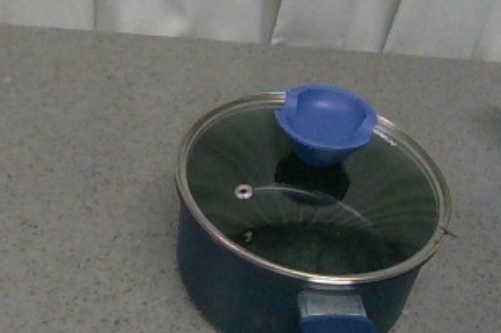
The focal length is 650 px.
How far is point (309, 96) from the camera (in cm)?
39.8
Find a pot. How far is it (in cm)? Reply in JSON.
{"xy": [251, 251], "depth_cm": 34.9}
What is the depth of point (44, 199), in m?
0.493
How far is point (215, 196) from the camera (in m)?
0.398
